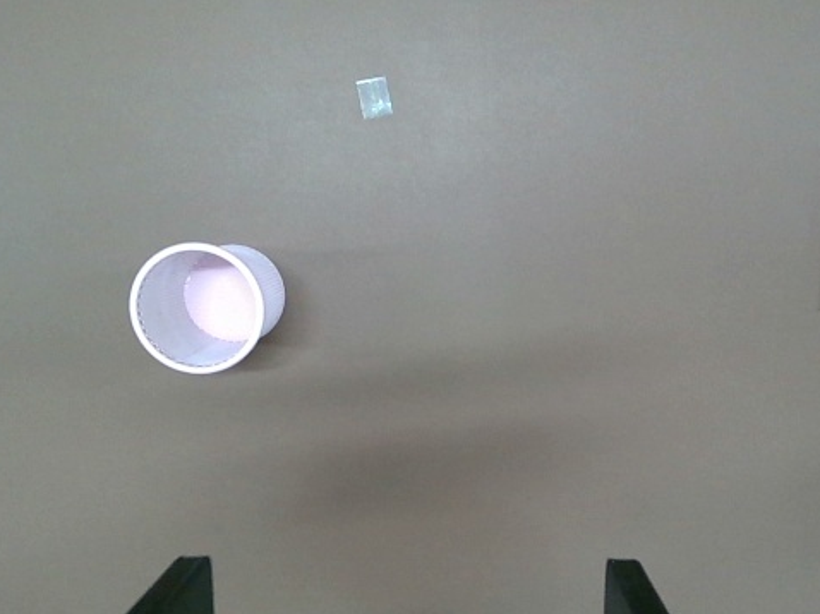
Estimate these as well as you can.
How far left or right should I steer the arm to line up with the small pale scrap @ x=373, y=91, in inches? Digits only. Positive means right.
-2.1
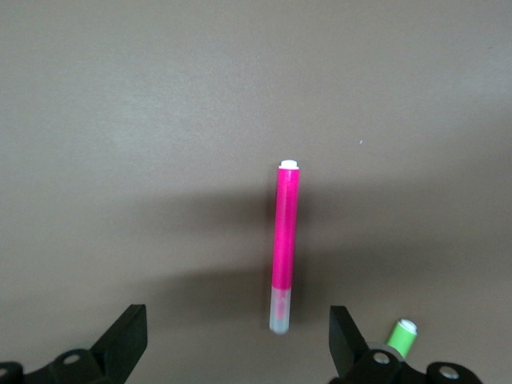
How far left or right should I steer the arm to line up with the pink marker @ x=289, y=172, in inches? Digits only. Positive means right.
1.3
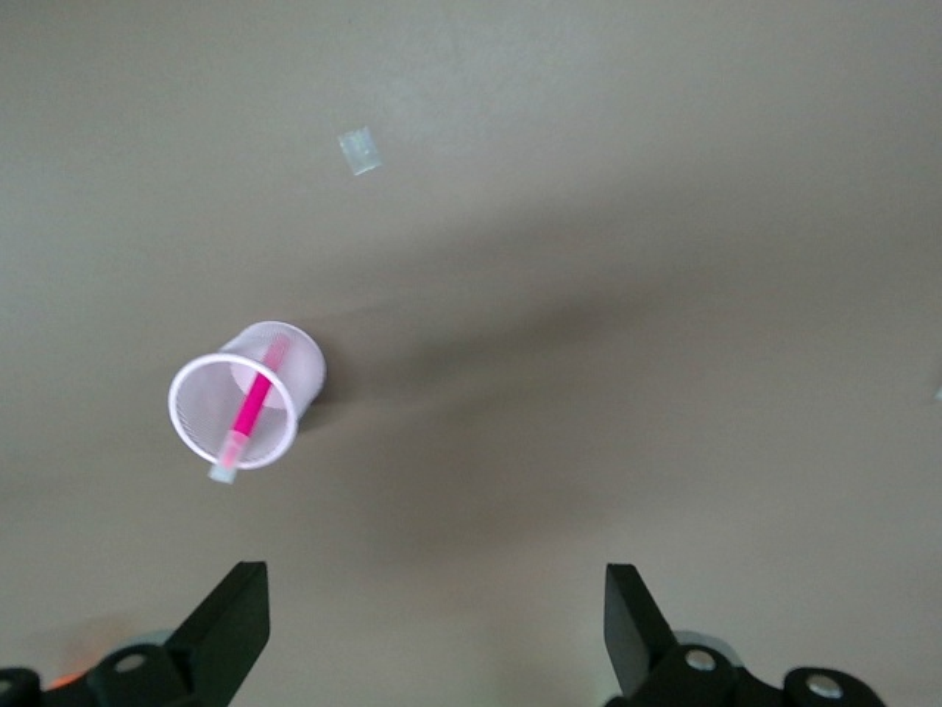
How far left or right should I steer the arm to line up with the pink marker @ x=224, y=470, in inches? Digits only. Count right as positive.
-6.8
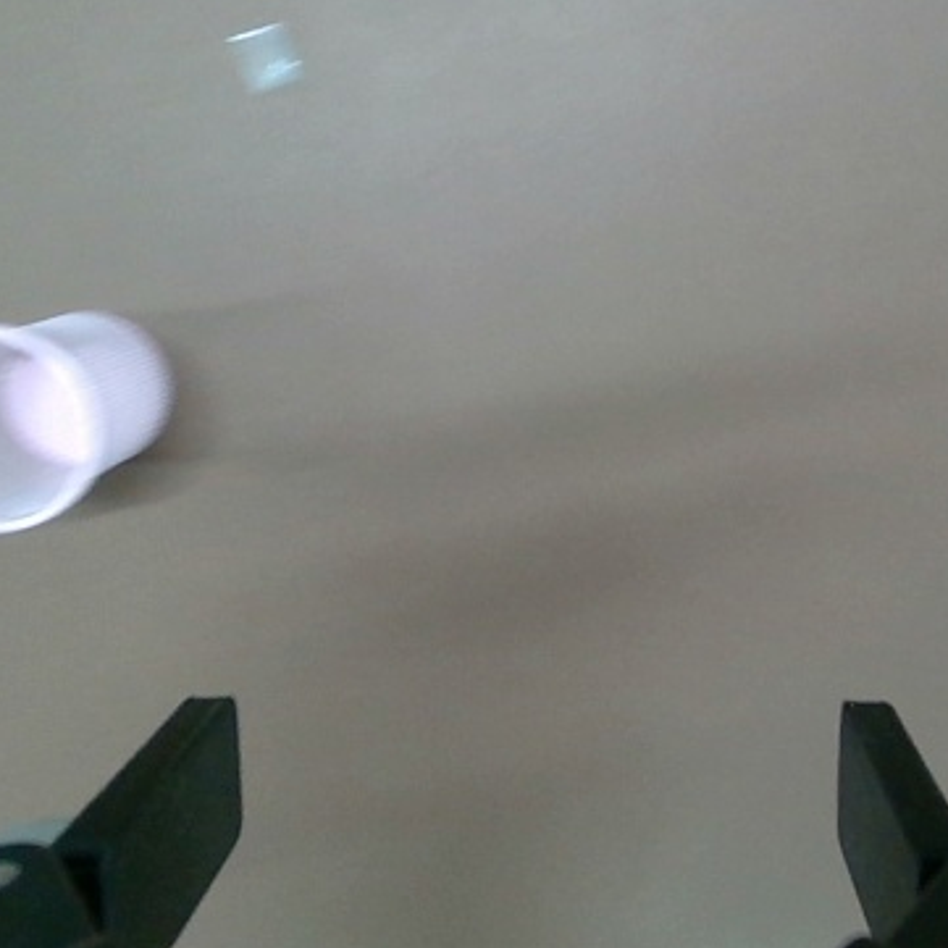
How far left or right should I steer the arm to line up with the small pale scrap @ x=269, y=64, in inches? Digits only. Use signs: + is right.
-6.4
